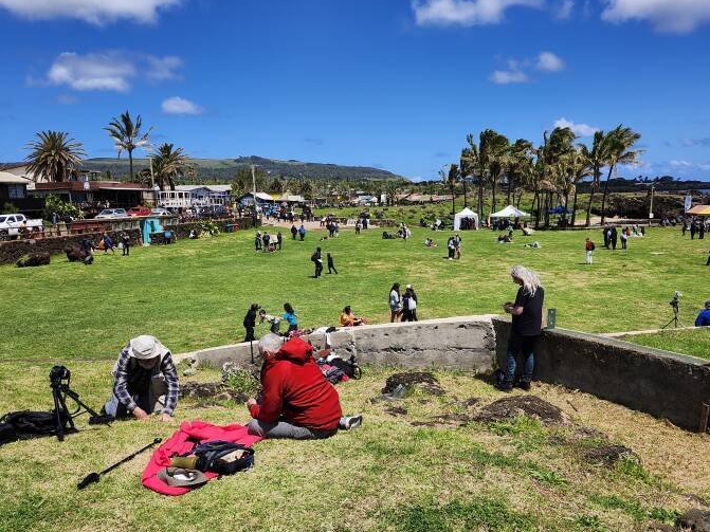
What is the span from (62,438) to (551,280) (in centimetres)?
2218

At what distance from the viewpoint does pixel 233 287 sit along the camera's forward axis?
2396 centimetres

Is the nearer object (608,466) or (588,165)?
(608,466)

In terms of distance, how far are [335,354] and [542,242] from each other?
34.8 meters

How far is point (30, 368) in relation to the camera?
10228 mm

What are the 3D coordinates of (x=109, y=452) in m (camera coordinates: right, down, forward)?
(-2.49, 1.89, 5.44)

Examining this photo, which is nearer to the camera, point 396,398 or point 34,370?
point 396,398

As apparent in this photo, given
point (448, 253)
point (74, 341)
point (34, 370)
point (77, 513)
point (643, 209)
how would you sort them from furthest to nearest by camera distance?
point (643, 209) → point (448, 253) → point (74, 341) → point (34, 370) → point (77, 513)

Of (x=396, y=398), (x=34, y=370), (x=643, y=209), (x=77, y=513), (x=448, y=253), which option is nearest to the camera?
(x=77, y=513)

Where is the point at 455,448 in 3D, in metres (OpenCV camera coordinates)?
(1.03, 1.88, 5.39)

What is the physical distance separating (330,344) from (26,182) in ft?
177

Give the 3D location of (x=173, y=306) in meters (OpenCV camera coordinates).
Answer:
(-6.71, 1.50, 19.94)

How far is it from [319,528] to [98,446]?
2.83 metres

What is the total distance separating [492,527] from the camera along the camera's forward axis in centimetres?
401

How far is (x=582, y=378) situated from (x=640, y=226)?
50.7 meters

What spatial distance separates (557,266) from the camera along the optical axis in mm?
28758

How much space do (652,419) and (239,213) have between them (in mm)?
58423

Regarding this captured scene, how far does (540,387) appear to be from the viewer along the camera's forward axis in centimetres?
797

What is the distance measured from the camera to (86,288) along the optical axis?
24236 mm

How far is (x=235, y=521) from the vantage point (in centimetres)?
417

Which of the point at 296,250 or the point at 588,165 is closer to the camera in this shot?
the point at 296,250

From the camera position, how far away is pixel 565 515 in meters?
4.19

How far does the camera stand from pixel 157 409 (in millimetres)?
6745
